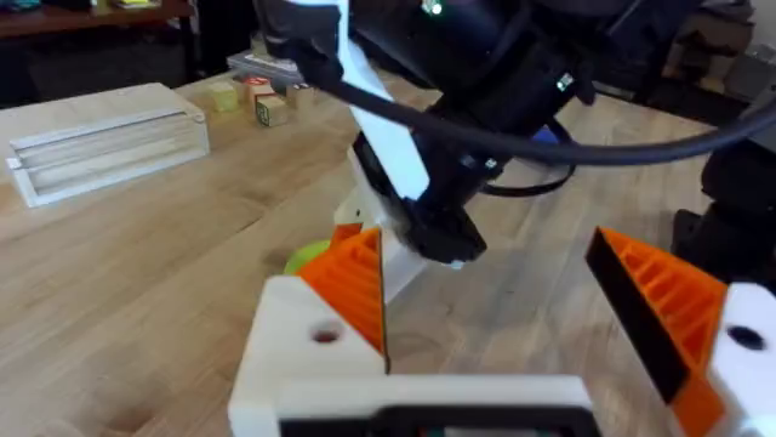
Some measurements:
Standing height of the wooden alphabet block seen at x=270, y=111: 3.1cm
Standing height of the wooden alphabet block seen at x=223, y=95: 2.9cm
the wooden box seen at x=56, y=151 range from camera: 43.0cm
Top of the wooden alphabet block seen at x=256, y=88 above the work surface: 3.2cm
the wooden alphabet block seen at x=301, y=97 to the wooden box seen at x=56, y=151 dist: 31.7cm
